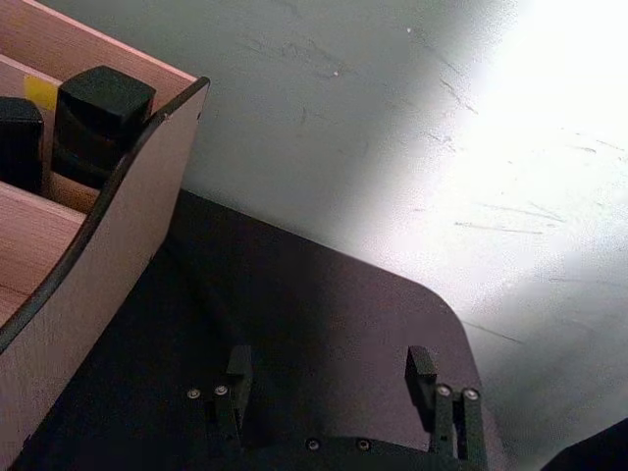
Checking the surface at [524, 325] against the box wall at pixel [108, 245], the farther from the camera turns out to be the surface at [524, 325].
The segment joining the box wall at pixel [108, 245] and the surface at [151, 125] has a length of 6 centimetres.
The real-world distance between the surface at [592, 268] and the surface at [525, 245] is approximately 9 centimetres.
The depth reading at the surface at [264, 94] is 33 centimetres.
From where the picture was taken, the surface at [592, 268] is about 42 centimetres away.
